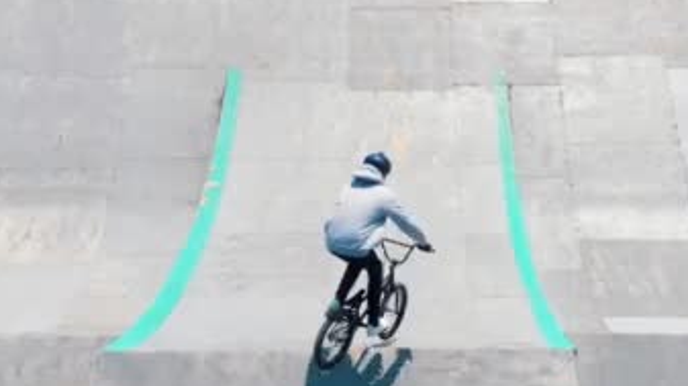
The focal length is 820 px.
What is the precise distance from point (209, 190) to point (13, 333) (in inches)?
120

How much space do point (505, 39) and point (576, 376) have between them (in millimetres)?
5812

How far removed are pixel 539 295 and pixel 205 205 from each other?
4.30 m

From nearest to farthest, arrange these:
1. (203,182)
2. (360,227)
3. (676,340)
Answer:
(360,227) → (676,340) → (203,182)

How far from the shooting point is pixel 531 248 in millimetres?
9899

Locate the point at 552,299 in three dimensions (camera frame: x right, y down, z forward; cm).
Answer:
(238, 121, 918)

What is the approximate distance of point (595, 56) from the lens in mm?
11499

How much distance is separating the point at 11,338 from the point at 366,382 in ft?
11.5

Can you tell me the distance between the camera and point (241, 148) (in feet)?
36.4

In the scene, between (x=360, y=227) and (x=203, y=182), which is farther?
(x=203, y=182)

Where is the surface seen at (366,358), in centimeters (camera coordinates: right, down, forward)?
(22, 155, 775)

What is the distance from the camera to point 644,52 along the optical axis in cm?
1144

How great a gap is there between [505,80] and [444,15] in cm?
149

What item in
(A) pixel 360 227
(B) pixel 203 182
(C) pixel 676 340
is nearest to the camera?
(A) pixel 360 227

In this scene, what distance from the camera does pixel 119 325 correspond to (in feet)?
29.4

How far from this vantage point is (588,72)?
11375 millimetres

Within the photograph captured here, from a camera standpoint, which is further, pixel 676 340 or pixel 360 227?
pixel 676 340

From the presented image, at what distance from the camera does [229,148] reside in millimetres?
11074

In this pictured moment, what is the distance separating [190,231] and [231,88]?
239 centimetres

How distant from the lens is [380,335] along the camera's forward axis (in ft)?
25.4

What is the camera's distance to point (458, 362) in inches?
300

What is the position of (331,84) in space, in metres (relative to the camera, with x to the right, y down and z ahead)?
(-0.16, -1.54, 11.66)
